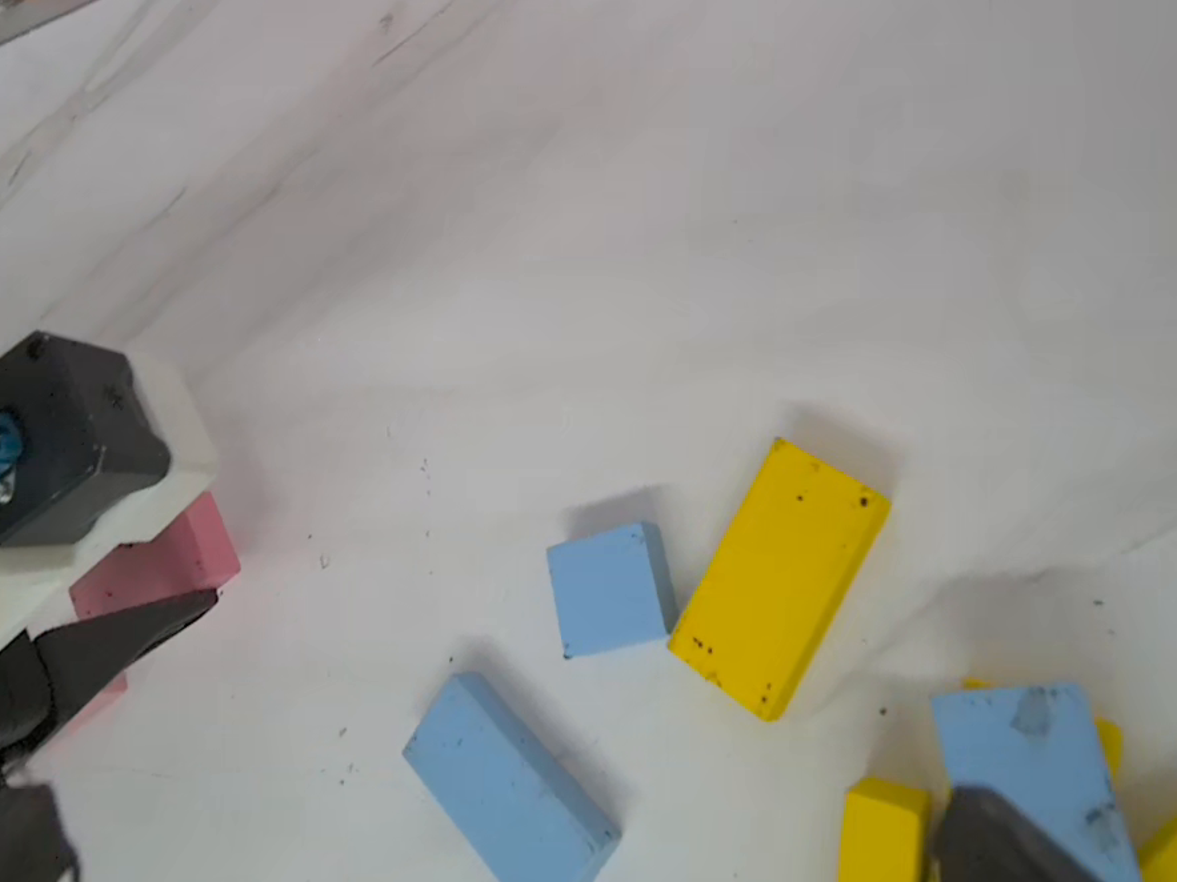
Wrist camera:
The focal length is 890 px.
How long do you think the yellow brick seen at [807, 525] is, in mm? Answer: 60 mm
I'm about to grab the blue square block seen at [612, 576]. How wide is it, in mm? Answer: 33 mm
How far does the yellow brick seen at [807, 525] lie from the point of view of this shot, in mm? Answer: 227 mm
